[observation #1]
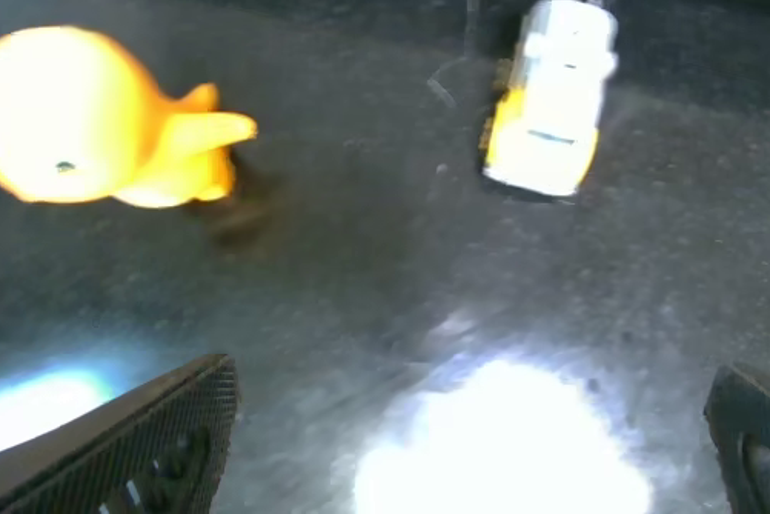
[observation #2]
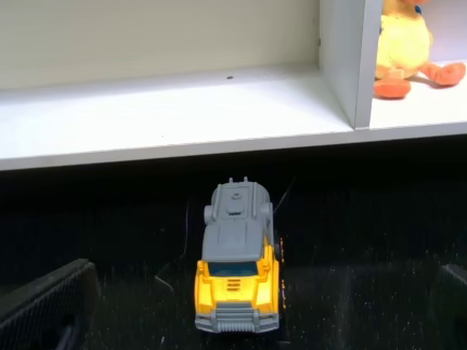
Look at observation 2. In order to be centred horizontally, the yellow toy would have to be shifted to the left.
